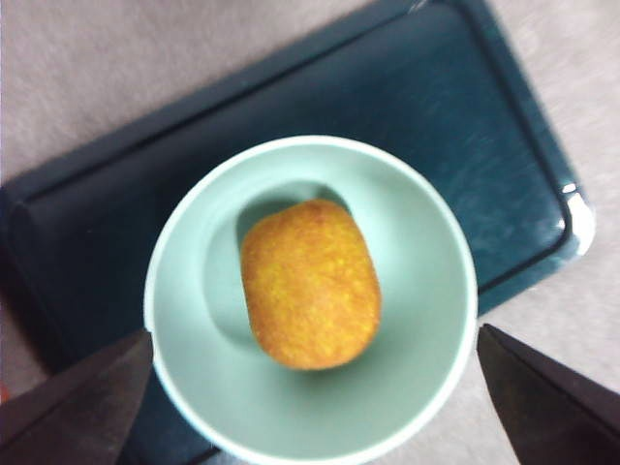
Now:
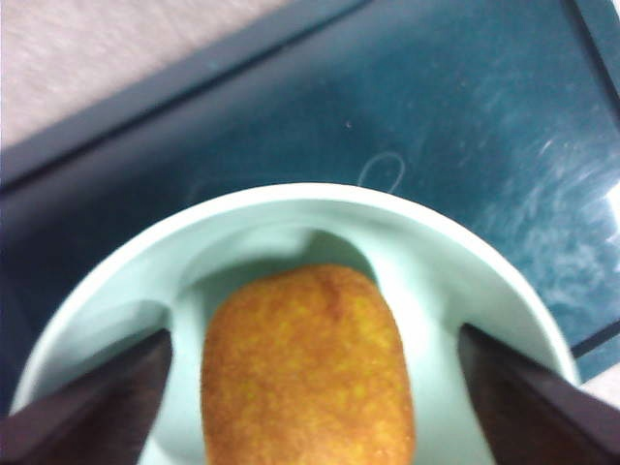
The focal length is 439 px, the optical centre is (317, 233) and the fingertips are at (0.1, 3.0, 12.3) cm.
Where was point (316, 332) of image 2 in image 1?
[309, 231]
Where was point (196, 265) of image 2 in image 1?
[232, 207]
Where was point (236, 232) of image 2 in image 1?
[257, 181]
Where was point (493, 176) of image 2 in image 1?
[434, 160]
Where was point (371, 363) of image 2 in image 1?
[345, 247]
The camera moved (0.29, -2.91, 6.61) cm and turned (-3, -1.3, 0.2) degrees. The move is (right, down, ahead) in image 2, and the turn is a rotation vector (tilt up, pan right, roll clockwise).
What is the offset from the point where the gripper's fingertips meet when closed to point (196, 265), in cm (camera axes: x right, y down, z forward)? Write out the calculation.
In image 1: (232, 207)
Lens distortion: small
With the camera's turn undone = (232, 207) rotated by (3, 1.3, -0.2) degrees = (242, 184)
Shift in y = 184 − 265 = -81 px
Pixels from centre = 184 − 233 = -49 px
Depth = (focal length × move down − pixels from centre × move ahead) / shift = (439 × (-2.91) − (-49) × 6.61) / (-81) = (-1277.49 − (-323.89)) / (-81) = -953.6 / (-81) = 11.8 cm
Right of the camera = (x − centre x) × depth / focal length = (196 − 317) × 11.8 / 439 = -3.3 cm
Down from the camera = (y − centre y) × depth / focal length = (265 − 233) × 11.8 / 439 = 0.9 cm
Offset = (right, down, depth) − fingertips = (-3.3, 0.9, 11.8) − (0.1, 3.0, 12.3) = (-3.4, -2.1, -0.5) cm
If I closed now, would that point be between the fingertips? no
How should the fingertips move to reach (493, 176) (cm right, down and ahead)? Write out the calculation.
In image 1: (434, 160)
Lens distortion: small
With the camera's turn undone = (434, 160) rotated by (3, 1.3, -0.2) degrees = (446, 135)
Shift in x = 446 − 493 = -47 px
Pixels from centre = 446 − 317 = 129 px
Depth = (focal length × move right − pixels from centre × move ahead) / shift = (439 × 0.29 − 129 × 6.61) / (-47) = (127.31 − 852.69) / (-47) = -725.38 / (-47) = 15.4 cm
Right of the camera = (x − centre x) × depth / focal length = (493 − 317) × 15.4 / 439 = 6.2 cm
Down from the camera = (y − centre y) × depth / focal length = (176 − 233) × 15.4 / 439 = -2.0 cm
Offset = (right, down, depth) − fingertips = (6.2, -2.0, 15.4) − (0.1, 3.0, 12.3) = (6.1, -5.0, 3.1) cm
If I closed now, would that point be between the fingertips? no
